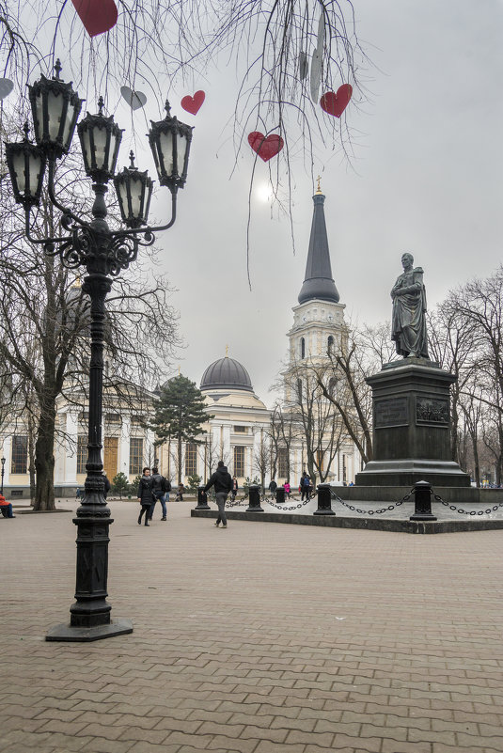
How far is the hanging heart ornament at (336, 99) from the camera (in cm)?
373.8
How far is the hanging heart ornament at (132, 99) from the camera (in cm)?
394.4
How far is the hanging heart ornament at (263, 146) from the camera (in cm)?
372.3
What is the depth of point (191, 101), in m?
4.035
